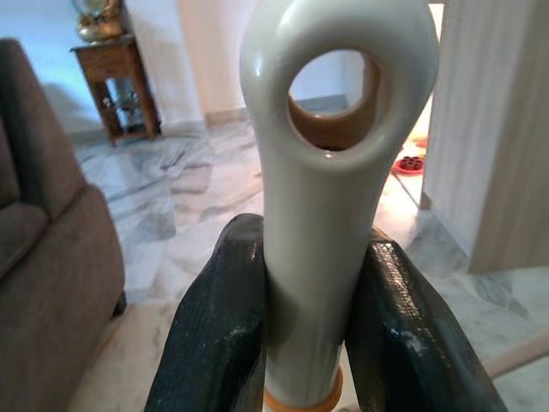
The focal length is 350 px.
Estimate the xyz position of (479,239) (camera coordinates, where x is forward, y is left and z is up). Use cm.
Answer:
(102.9, -59.6, -10.2)

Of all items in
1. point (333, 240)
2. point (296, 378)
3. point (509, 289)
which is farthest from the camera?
point (509, 289)

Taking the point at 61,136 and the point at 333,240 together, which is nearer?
the point at 333,240

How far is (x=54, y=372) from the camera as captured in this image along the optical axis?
2.560 ft

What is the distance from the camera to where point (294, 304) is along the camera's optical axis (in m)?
0.070

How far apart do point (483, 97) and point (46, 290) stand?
1.167 m

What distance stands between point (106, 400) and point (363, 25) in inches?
42.62

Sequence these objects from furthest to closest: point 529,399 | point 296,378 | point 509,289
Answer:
point 509,289 > point 529,399 > point 296,378

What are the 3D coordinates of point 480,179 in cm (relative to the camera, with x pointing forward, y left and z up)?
(97.4, -56.6, 7.1)

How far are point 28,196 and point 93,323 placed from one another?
0.354 m

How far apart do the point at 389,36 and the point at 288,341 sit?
0.064m

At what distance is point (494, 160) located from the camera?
2.941 feet

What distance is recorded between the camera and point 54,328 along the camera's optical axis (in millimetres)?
786

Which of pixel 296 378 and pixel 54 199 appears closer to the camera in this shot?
pixel 296 378

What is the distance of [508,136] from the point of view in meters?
0.850

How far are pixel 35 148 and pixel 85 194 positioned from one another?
0.529 feet

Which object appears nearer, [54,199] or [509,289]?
[54,199]

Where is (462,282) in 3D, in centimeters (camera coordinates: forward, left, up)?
(108.4, -57.4, -24.1)

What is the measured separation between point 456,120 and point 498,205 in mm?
289

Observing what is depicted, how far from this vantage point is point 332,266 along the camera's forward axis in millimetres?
64

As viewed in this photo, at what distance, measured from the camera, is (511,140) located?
0.854 metres

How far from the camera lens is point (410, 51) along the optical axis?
0.211 feet

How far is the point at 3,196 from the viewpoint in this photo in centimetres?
76.8
